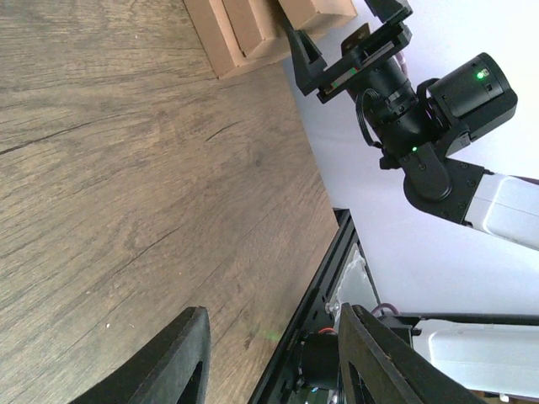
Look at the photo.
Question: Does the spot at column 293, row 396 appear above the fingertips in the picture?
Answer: No.

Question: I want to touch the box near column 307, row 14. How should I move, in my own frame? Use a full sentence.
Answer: The move that takes the tool tip to the box near column 307, row 14, in its own frame, is 1.4 inches to the right, 4.2 inches up and 12.6 inches forward.

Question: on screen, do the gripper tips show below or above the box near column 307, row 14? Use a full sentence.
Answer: The gripper tips appear below the box near column 307, row 14 in the picture.

